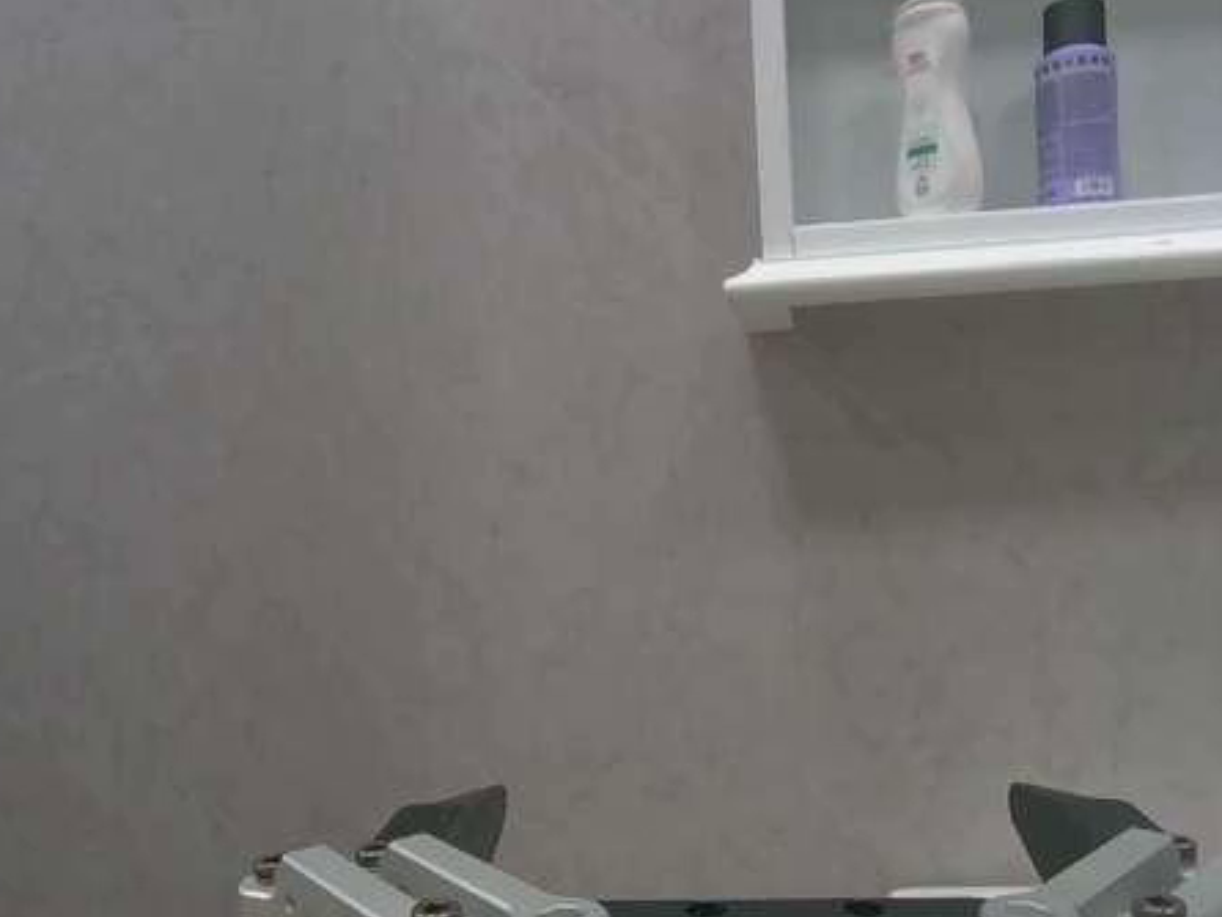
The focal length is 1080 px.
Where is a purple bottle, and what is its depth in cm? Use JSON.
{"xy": [1075, 75], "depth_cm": 58.9}
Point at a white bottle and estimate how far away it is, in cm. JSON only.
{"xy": [940, 152], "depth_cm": 58.0}
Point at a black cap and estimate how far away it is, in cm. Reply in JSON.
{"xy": [1075, 20], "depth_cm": 59.1}
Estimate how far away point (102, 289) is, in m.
0.740
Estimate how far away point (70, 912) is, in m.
0.784
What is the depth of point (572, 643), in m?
0.718
